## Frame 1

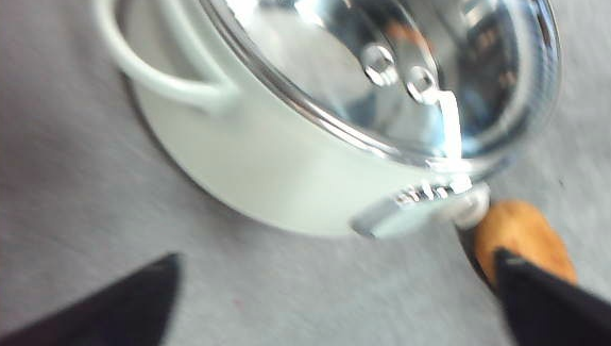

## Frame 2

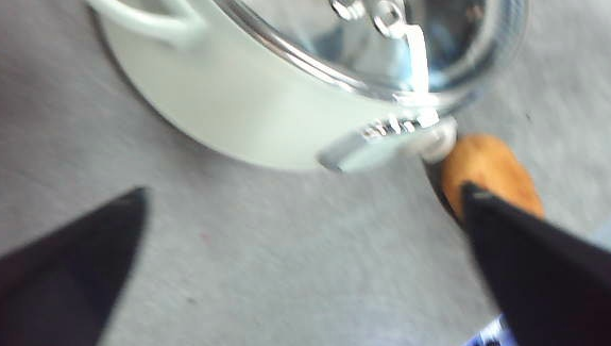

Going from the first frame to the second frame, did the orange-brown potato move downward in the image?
no

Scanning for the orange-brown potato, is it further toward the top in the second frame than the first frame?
yes

